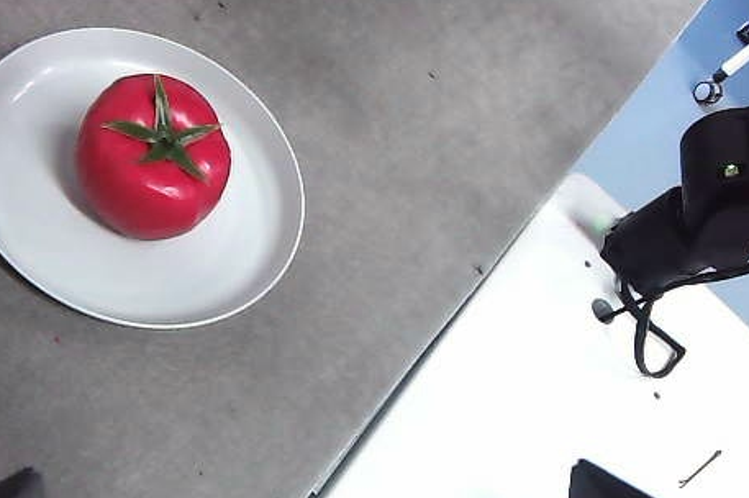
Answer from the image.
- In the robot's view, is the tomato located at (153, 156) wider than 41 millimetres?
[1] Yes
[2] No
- [1]
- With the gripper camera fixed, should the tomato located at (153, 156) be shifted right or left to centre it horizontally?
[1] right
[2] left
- [1]
